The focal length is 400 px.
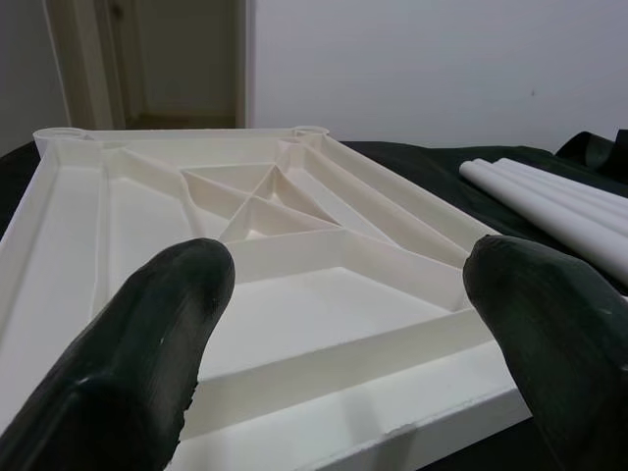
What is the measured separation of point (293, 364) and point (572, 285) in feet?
0.395

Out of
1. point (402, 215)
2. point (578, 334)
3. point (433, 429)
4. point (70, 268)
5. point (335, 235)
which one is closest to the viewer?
point (578, 334)

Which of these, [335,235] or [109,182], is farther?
[109,182]

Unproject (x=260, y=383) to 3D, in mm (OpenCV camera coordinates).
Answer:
(-24, 60, 161)

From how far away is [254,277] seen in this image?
0.828 feet

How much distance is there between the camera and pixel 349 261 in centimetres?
27.3

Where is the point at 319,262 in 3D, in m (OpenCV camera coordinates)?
(0.000, 0.019, 0.268)

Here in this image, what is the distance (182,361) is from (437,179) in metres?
0.453

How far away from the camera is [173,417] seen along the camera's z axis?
68mm

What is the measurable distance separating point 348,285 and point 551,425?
185 mm

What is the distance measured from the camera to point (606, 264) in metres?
0.320

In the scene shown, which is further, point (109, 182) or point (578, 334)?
point (109, 182)

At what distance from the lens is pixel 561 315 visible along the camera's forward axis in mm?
67

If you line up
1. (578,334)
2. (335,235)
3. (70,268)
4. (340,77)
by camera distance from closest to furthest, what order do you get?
(578,334), (70,268), (335,235), (340,77)

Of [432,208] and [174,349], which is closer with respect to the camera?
[174,349]

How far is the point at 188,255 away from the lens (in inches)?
3.26

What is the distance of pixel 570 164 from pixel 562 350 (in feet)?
2.258

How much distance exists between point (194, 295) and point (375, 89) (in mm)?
585

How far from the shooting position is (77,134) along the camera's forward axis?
37.6 cm

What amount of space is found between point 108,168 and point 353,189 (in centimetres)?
23.2

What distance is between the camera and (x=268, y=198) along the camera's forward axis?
14.71 inches

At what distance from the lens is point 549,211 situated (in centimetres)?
39.8

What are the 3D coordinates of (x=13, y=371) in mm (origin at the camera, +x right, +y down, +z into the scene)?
(-115, 52, 149)
